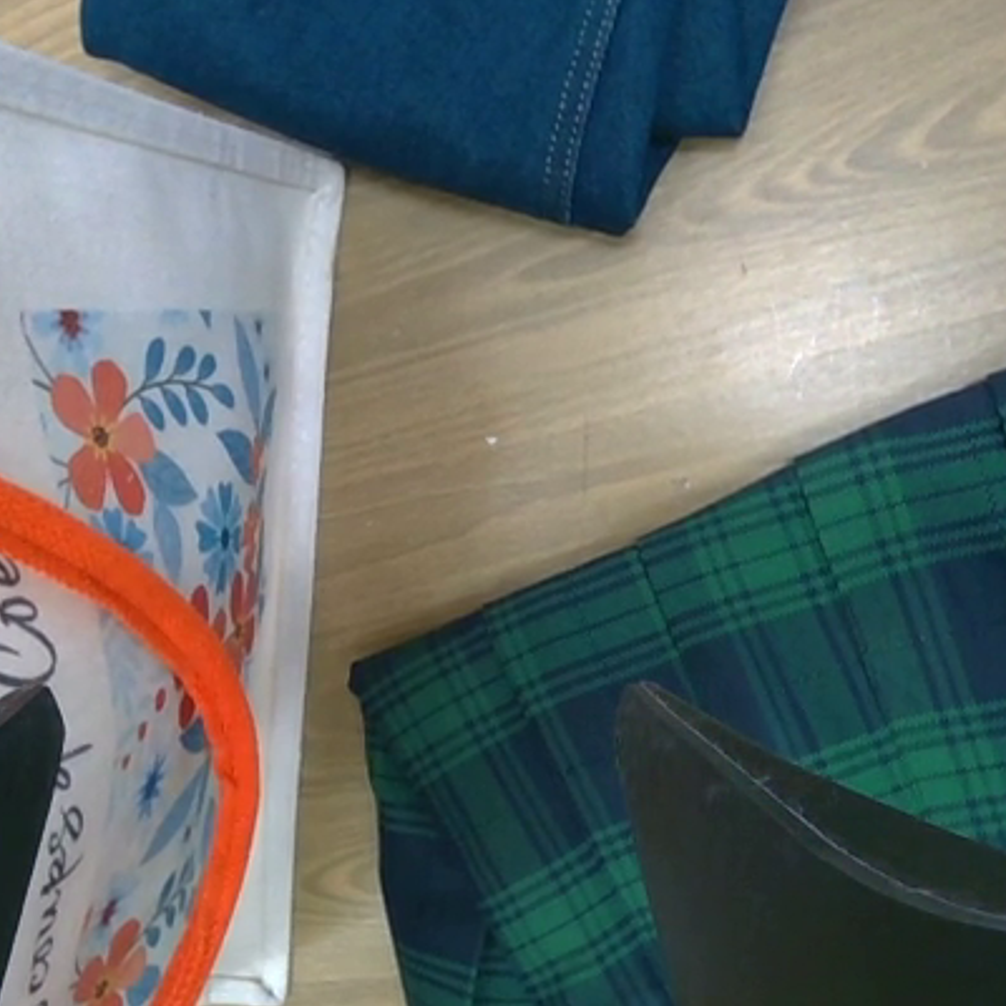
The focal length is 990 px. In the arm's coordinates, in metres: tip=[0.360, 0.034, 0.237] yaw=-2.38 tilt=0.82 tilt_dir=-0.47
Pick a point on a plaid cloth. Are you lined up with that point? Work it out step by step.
Plaid cloth: pixel (926, 612)
Spot straight below the gripper: (558, 565)
Error right in the picture ≈ 0.116 m
Error up in the picture ≈ -0.009 m
Picture right, in the arm's axes = (cos(yaw), sin(yaw)) = (cos(-2.38), sin(-2.38)) = (-0.724, -0.690)
Picture up, in the arm's axes = (-sin(yaw), cos(yaw)) = (0.690, -0.724)
Move = error right × picture right + error up × picture up = 0.116 × (-0.724, -0.690) + (-0.009) × (0.690, -0.724) = (-0.090, -0.074) m
New position = tip + move = (0.360, 0.034) + (-0.090, -0.074) = (0.270, -0.040) m
Distance to move = √((-0.090)² + (-0.074)²) = 0.117 m
Lined up (within 0.02 m)? 0.117 ≥ 0.02, so no
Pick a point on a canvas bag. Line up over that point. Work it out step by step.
Canvas bag: pixel (21, 235)
Spot straight below the gripper: (558, 565)
Error right in the picture ≈ -0.096 m
Error up in the picture ≈ 0.089 m
Picture right, in the arm's axes = (cos(yaw), sin(yaw)) = (cos(-2.38), sin(-2.38)) = (-0.724, -0.690)
Picture up, in the arm's axes = (-sin(yaw), cos(yaw)) = (0.690, -0.724)
Move = error right × picture right + error up × picture up = -0.096 × (-0.724, -0.690) + 0.089 × (0.690, -0.724) = (0.131, 0.002) m
New position = tip + move = (0.360, 0.034) + (0.131, 0.002) = (0.491, 0.036) m
Distance to move = √(0.131² + 0.002²) = 0.131 m
Already lined up (within 0.02 m)? 0.131 ≥ 0.02, so no
